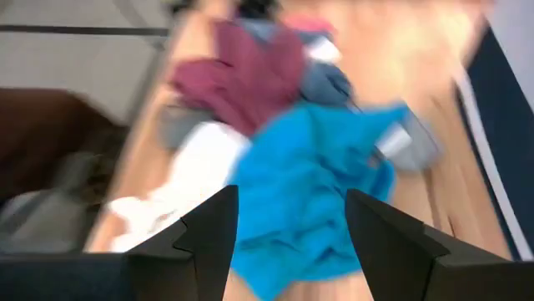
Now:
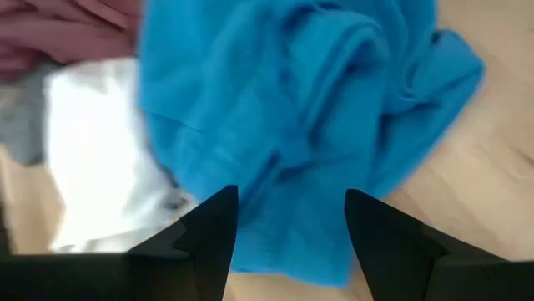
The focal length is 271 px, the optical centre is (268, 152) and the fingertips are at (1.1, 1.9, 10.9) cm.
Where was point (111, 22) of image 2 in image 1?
[249, 118]
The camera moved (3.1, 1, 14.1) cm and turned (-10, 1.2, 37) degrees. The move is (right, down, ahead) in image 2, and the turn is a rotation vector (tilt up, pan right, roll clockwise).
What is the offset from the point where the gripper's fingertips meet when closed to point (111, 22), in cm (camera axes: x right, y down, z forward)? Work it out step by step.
Same point in image 1: (249, 118)
Lens distortion: small
Corrected for the turn = (249, 118) rotated by (10, -1.2, -37) degrees = (211, 93)
Shift in x = 211 - 111 = 100 px
Pixels from centre = 211 - 268 = -57 px
Depth = (focal length * move right - pixels from centre * move ahead) / shift = (271 * 3.1 - (-57) * 14.1) / 100 = (840.1 - (-803.7)) / 100 = 1643.8 / 100 = 16.4 cm
Right of the camera ~ -9.6 cm
Down from the camera ~ -8.0 cm
From the fingertips = (right, down, depth) - fingertips = (-9.6, -8.0, 16.4) - (1.1, 1.9, 10.9) = (-10.7, -9.9, 5.5) cm
Would closing now pinch that exact spot? no
